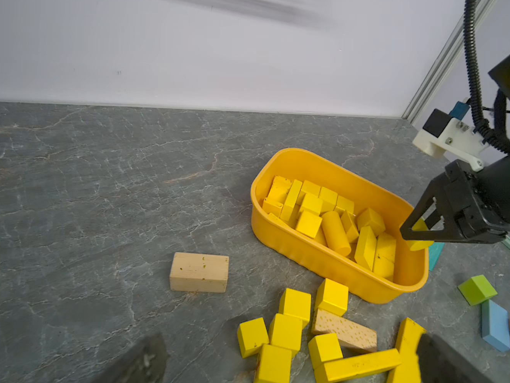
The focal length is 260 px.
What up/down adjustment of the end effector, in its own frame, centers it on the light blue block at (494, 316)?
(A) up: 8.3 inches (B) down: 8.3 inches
B
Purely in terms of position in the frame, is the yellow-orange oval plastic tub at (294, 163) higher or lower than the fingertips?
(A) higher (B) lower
A
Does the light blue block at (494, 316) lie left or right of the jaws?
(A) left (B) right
B
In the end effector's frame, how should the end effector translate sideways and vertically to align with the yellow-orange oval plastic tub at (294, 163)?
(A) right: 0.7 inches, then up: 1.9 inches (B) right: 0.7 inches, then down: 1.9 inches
B
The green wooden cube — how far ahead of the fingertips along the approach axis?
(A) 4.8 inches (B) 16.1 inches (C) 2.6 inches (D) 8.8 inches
D
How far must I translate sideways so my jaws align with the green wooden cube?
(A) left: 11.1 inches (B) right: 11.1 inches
B
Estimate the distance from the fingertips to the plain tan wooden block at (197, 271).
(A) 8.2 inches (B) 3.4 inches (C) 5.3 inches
A
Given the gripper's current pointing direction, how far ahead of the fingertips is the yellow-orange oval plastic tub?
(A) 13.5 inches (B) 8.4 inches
A
